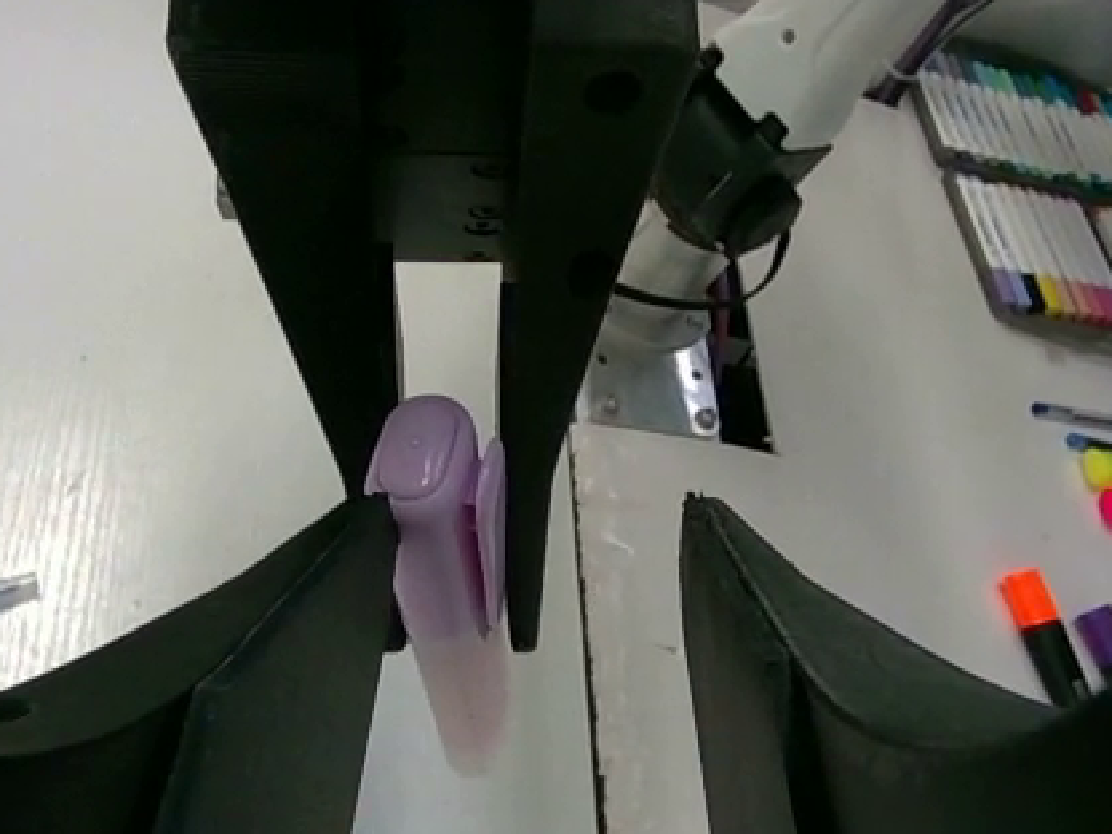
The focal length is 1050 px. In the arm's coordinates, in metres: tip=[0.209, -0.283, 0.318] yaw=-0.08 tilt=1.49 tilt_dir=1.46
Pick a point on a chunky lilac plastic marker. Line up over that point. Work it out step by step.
Chunky lilac plastic marker: pixel (431, 469)
Where the gripper would land: (441, 648)
Error right in the image ≈ -0.014 m
Error up in the image ≈ 0.007 m
Image right, in the arm's axes = (cos(yaw), sin(yaw)) = (cos(-0.08), sin(-0.08)) = (0.997, -0.080)
Image up, in the arm's axes = (-sin(yaw), cos(yaw)) = (0.080, 0.997)
Move = error right × image right + error up × image up = -0.014 × (0.997, -0.080) + 0.007 × (0.080, 0.997) = (-0.013, 0.008) m
Target = tip + move = (0.209, -0.283) + (-0.013, 0.008) = (0.196, -0.275) m
Distance to move = √((-0.013)² + 0.008²) = 0.015 m
Already lined up (within 0.02 m)? 0.015 < 0.02, so yes
